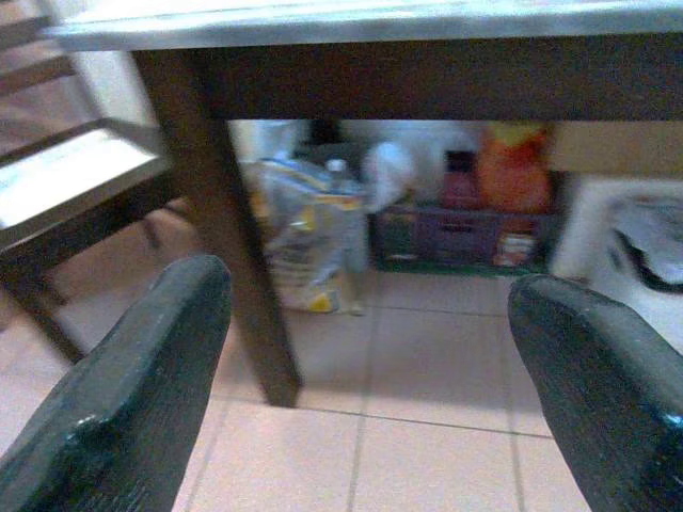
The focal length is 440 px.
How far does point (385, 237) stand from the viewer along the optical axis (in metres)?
1.056

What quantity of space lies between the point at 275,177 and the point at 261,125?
0.475 feet

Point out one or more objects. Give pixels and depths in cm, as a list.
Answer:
- purple crate (458,235): 101.9 cm

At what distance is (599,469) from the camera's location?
0.071 meters

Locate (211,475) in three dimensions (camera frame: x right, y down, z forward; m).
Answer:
(-0.239, 0.393, 0.776)

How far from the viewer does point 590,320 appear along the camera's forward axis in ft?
0.238

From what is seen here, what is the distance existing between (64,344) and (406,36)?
748mm

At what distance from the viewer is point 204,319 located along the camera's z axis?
3.30 inches

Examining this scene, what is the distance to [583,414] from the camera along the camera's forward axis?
0.245ft

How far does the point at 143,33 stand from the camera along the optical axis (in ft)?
1.117

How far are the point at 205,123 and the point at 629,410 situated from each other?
437 mm

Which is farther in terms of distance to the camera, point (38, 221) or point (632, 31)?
point (38, 221)

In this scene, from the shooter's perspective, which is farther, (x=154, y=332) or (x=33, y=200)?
(x=33, y=200)

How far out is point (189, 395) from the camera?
0.077 metres

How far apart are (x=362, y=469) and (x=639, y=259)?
2.023ft

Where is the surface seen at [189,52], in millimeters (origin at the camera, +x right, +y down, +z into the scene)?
(-139, -182, 387)

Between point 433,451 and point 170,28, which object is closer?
point 170,28

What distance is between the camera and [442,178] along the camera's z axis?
1.033 m
